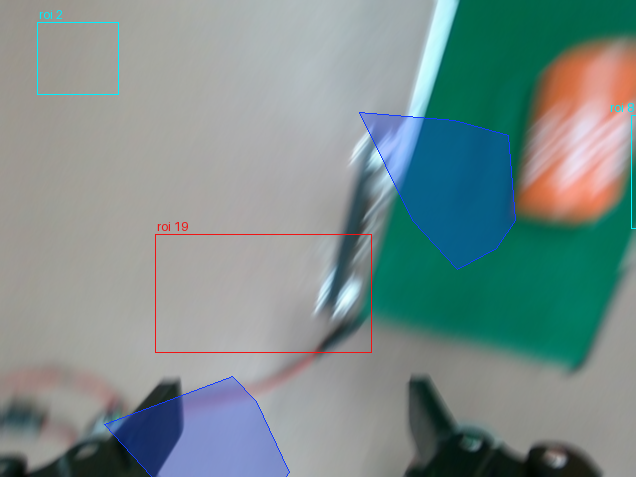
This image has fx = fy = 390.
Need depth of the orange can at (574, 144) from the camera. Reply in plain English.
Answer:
21.6 cm or so.
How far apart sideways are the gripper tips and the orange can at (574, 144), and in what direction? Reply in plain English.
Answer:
Roughly 15.4 cm to the right.
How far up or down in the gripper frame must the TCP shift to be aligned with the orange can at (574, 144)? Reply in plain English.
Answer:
That's 11.3 cm up, gripper frame.
